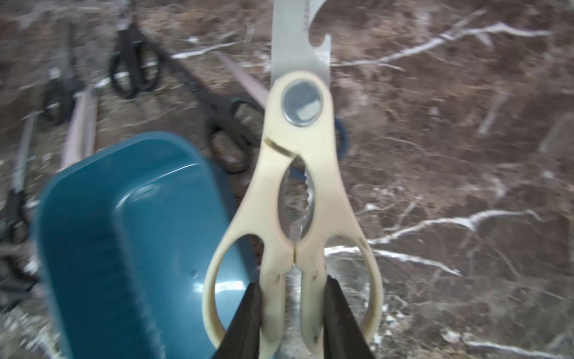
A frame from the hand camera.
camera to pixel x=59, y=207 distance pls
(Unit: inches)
7.1 in
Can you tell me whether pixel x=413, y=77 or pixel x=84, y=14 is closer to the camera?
pixel x=413, y=77
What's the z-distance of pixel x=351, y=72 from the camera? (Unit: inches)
8.0 in
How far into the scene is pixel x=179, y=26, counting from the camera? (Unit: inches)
8.9 in
